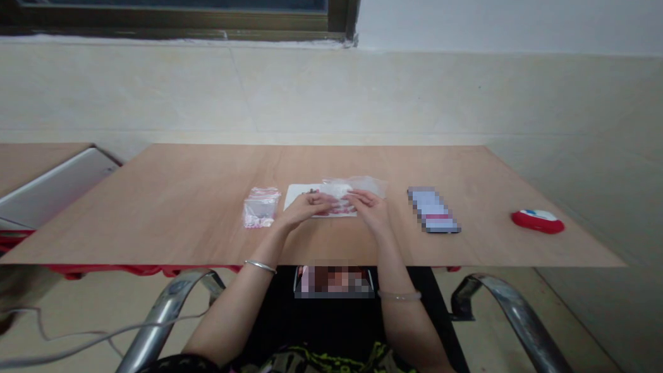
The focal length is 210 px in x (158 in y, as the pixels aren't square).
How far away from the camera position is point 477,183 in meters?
0.599

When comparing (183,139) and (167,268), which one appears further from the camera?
(167,268)

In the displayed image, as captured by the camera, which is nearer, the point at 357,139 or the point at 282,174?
the point at 282,174

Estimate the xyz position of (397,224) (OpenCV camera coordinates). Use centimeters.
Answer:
(15.1, 11.5, 48.2)

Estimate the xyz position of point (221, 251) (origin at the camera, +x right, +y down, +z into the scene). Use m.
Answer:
(-0.222, 0.174, 0.428)

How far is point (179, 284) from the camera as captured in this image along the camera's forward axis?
1.100 feet

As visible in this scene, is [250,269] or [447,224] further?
[447,224]

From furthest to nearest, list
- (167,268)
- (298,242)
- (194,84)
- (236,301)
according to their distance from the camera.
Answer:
1. (167,268)
2. (194,84)
3. (298,242)
4. (236,301)

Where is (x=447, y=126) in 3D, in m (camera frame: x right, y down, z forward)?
(0.387, -0.265, 0.675)

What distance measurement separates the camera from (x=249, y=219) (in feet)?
1.564

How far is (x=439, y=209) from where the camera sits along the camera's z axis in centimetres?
49.2

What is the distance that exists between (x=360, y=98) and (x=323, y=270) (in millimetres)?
588

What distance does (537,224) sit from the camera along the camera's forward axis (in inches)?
18.79

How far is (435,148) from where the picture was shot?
73.8 cm

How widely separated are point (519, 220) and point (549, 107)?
0.476m

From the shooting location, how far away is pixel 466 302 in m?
0.469

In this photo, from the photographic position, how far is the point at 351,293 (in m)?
0.412

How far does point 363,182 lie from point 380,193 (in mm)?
58

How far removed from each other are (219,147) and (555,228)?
976 millimetres

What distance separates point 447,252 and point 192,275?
46.9cm

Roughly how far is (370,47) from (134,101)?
691 mm

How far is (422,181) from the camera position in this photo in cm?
60.7

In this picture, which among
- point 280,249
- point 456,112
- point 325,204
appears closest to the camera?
point 280,249
